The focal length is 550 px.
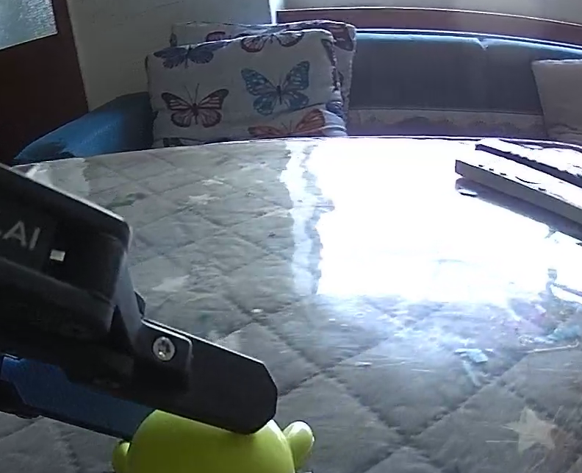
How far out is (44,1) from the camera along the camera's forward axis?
2.233 m

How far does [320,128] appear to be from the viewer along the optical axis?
159.0cm

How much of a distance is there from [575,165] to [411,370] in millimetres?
335

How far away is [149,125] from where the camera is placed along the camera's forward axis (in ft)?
5.698

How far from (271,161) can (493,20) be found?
197.5cm

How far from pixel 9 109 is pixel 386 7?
1.752 metres

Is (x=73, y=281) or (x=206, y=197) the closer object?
(x=73, y=281)

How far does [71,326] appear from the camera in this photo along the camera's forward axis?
0.077 meters

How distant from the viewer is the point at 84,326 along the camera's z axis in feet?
0.255

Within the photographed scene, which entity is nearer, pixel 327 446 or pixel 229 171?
pixel 327 446

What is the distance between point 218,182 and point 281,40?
49.50 inches

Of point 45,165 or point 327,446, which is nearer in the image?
point 327,446

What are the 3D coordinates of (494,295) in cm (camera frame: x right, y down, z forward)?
(11.3, 2.8, 28.6)

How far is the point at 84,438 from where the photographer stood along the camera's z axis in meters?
0.199

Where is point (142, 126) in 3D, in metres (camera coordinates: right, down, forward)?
(-0.461, -0.363, 1.693)

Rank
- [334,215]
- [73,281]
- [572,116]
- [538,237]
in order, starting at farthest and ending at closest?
1. [572,116]
2. [334,215]
3. [538,237]
4. [73,281]

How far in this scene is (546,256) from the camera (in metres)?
0.328

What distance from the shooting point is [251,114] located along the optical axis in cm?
162.0

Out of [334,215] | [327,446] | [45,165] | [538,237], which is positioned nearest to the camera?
[327,446]

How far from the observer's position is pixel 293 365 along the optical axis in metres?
0.238

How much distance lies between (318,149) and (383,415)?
1.271 feet

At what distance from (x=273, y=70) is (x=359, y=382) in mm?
1504

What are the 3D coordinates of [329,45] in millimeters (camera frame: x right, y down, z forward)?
(132, -592, 1619)
